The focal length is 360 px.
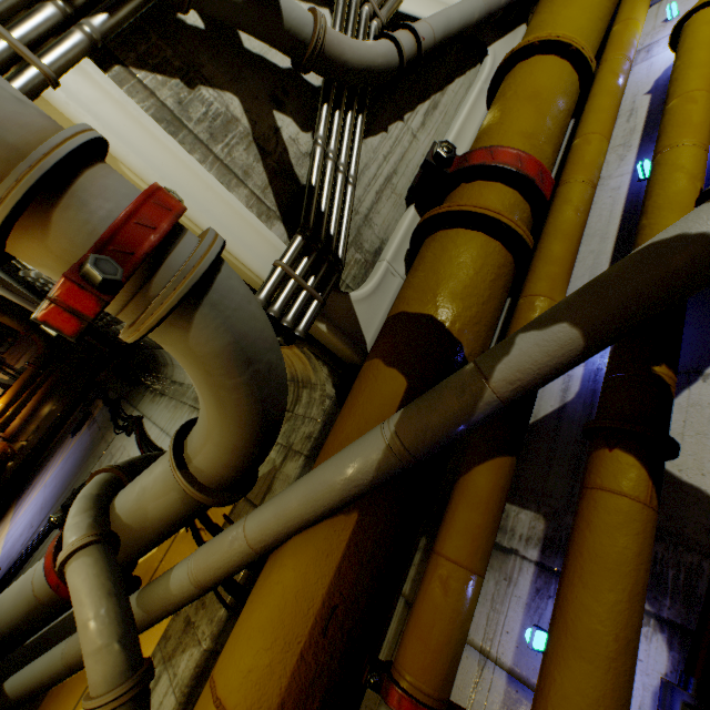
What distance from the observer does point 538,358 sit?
4.51 feet

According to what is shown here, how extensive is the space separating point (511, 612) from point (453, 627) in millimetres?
387

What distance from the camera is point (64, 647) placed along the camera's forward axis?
2568mm

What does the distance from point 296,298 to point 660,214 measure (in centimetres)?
205

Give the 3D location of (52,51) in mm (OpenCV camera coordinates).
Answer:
(-1305, -1310, 1532)

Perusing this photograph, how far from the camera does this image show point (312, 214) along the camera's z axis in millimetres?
2373

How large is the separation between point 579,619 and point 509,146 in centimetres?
283

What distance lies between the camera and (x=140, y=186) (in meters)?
1.86

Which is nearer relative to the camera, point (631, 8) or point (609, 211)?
point (609, 211)

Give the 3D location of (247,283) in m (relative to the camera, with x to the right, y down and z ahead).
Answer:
(-0.71, -0.47, 2.35)

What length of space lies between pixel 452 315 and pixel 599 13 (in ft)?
12.0

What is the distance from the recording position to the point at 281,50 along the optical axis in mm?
2131

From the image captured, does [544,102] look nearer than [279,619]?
No

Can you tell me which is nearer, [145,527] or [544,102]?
[145,527]

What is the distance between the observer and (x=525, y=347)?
1.40 metres

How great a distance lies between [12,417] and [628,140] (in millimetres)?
19383

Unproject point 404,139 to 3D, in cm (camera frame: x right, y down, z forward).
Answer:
(44, -191, 314)

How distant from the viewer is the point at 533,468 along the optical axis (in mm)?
1957

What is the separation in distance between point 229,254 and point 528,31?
155 inches

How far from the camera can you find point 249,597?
1.94m

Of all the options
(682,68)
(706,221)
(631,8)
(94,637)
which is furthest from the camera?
(631,8)

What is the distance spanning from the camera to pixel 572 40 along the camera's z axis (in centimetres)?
310

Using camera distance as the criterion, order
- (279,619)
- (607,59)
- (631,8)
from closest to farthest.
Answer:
(279,619)
(607,59)
(631,8)
